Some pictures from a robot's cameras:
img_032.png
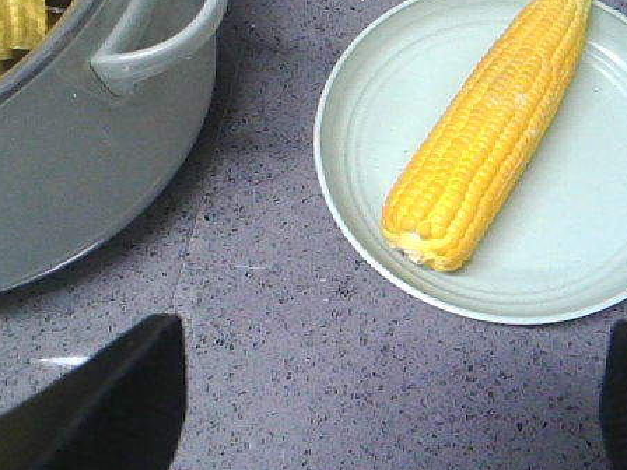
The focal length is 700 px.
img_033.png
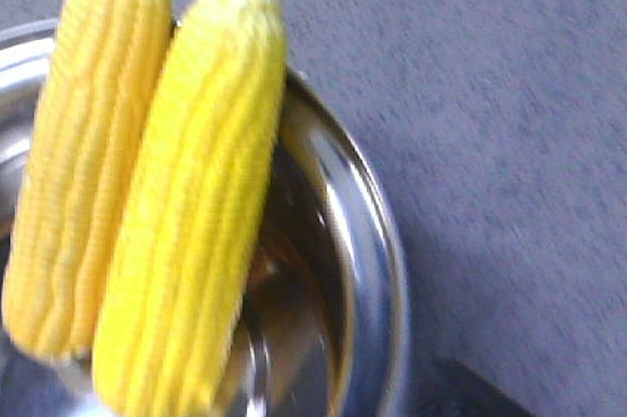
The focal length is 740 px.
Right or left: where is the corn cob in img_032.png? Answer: right
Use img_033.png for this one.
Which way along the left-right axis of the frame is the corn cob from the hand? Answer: left
